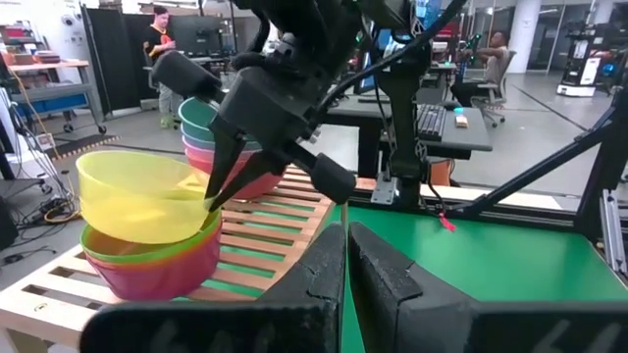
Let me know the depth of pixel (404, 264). 7.4 centimetres
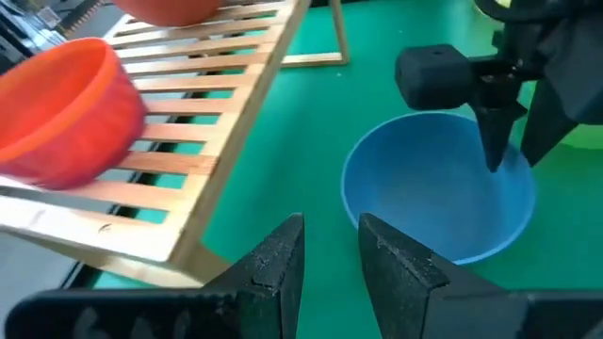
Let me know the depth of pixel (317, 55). 51.3 centimetres
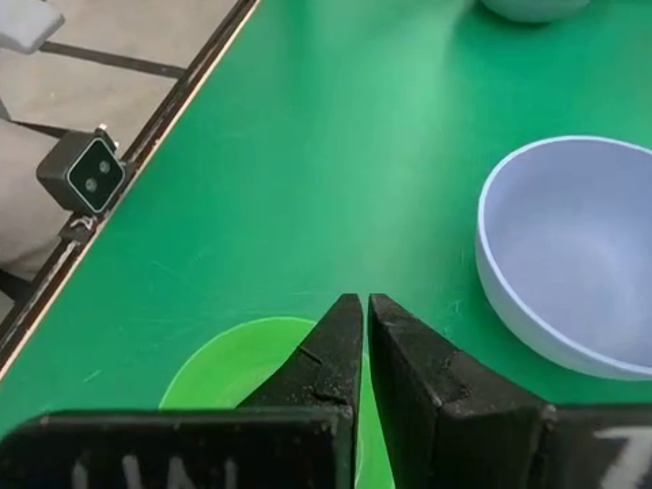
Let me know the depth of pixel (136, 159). 39.8 centimetres
